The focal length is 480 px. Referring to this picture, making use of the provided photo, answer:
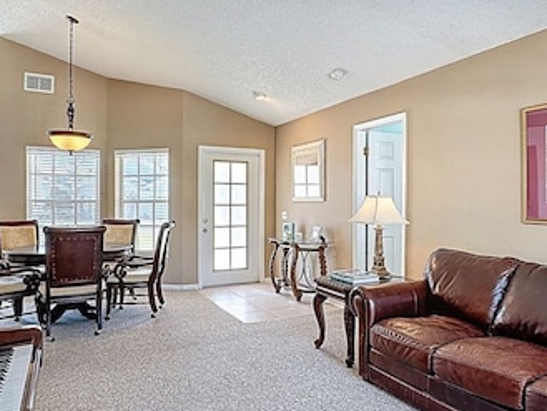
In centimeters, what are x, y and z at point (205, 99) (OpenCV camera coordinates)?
(-95, -157, 729)

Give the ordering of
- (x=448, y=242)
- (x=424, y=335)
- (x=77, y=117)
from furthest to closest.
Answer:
1. (x=77, y=117)
2. (x=448, y=242)
3. (x=424, y=335)

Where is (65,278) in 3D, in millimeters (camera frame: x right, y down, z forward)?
(-1952, 703, 4919)

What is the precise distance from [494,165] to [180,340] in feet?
10.6

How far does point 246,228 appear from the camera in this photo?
7.71m

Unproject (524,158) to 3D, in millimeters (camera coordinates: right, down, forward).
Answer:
(1881, -347, 3385)

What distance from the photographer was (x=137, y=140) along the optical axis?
290 inches

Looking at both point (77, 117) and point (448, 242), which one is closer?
point (448, 242)

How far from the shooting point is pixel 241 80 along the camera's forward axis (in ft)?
20.1

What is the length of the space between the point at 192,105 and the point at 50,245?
124 inches

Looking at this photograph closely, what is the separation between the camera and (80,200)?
23.9ft

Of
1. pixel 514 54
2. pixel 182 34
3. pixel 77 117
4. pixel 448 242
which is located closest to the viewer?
pixel 514 54

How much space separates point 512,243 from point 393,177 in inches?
84.8

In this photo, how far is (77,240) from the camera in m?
4.90

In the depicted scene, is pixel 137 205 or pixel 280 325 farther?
pixel 137 205

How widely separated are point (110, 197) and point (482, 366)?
20.3ft

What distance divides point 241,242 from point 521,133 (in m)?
4.97

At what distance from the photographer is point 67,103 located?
7063 mm

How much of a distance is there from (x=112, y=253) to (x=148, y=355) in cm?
148

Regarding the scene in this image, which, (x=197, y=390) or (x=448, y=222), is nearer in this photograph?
(x=197, y=390)

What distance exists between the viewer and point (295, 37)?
4451 millimetres

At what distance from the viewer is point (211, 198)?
7394 millimetres

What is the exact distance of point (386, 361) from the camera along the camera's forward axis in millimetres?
3163
